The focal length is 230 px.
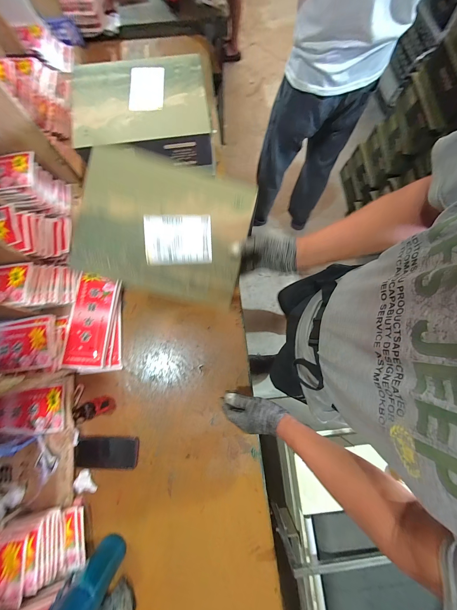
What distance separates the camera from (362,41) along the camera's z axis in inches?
24.37

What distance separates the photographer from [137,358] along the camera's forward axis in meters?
0.689

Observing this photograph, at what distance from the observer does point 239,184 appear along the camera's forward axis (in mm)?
2083

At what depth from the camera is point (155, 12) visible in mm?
1019

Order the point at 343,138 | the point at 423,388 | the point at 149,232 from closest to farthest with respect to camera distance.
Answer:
the point at 423,388
the point at 149,232
the point at 343,138

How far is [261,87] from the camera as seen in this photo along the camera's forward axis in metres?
2.042

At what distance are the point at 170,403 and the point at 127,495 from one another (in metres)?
0.244

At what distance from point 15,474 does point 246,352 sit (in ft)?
2.216

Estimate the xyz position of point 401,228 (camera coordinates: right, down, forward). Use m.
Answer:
(0.291, -0.128, 0.387)

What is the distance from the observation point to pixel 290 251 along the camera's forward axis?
442 millimetres

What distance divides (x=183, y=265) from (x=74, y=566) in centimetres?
75.0

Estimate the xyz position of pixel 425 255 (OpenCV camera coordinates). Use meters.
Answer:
(0.201, -0.050, 0.235)

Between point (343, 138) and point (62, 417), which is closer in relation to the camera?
point (62, 417)

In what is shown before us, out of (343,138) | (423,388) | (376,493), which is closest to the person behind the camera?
(423,388)

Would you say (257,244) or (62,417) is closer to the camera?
(257,244)

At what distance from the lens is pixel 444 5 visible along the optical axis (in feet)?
3.684

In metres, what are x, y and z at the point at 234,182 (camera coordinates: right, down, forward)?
(0.057, -1.093, 2.055)

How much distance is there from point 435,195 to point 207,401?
0.653m

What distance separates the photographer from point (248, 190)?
1.972 m

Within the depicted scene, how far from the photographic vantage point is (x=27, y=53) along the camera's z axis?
856 millimetres

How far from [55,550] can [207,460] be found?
0.383 metres

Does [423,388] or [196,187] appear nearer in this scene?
[423,388]

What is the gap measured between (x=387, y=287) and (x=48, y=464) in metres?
0.824
